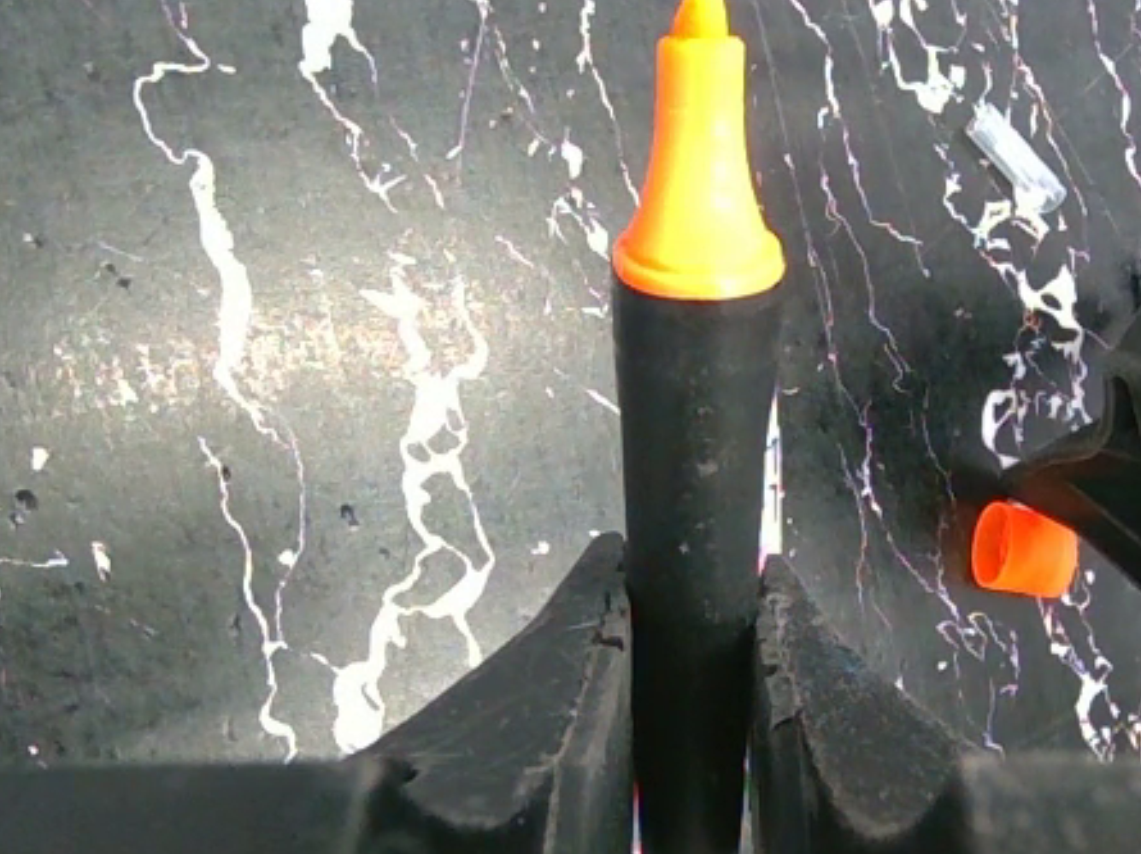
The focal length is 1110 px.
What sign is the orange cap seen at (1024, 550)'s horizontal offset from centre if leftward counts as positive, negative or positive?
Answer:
negative
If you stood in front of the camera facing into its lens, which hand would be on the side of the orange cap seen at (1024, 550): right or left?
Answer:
left
